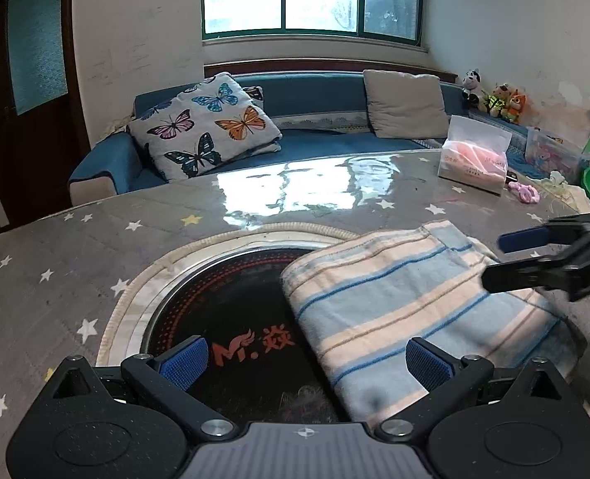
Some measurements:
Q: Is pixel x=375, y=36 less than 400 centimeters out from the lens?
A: yes
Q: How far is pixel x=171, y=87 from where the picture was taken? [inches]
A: 62.7 inches
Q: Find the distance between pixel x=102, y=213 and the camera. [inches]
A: 16.3 inches
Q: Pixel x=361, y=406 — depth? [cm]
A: 16.9 centimeters
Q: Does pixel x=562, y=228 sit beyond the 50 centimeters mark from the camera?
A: no
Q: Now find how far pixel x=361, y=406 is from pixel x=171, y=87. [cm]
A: 192.1 centimeters
